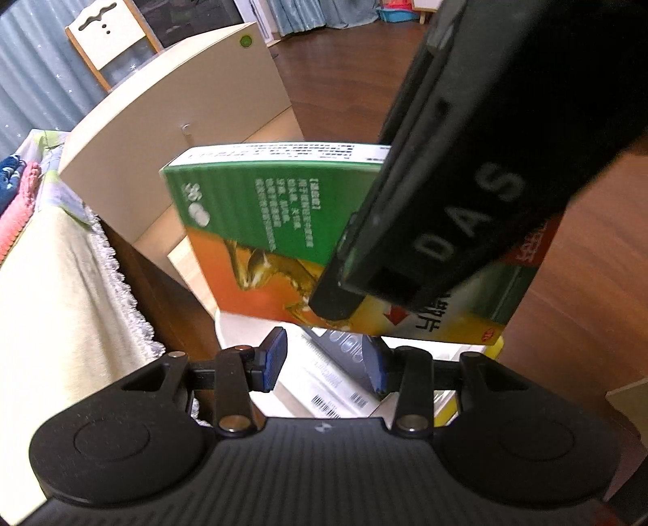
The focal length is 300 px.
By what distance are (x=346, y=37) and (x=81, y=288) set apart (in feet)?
6.475

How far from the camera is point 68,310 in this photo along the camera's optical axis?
1.056ft

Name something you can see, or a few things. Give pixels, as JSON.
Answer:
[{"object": "small chair", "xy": [109, 36]}]

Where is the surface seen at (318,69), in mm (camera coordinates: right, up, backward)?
(-35, 1000, -1341)

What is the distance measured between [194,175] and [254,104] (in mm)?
461

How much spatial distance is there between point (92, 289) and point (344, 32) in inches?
81.82

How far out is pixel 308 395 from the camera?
28.0cm

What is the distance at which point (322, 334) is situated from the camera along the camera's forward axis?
301mm

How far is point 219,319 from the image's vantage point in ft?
0.957

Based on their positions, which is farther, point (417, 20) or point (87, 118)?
point (417, 20)

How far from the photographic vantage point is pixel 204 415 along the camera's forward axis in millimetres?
538

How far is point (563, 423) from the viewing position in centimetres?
4.8

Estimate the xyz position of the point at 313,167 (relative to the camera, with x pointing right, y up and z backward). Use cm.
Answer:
(-0.4, 3.0, -9.0)

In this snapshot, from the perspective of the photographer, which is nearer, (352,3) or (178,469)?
(178,469)

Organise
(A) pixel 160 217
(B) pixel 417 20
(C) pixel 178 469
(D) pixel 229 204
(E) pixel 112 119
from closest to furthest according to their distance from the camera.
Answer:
(C) pixel 178 469 → (D) pixel 229 204 → (E) pixel 112 119 → (A) pixel 160 217 → (B) pixel 417 20

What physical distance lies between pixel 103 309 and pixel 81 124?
409mm

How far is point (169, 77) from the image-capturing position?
0.348m

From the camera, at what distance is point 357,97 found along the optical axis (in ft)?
3.550
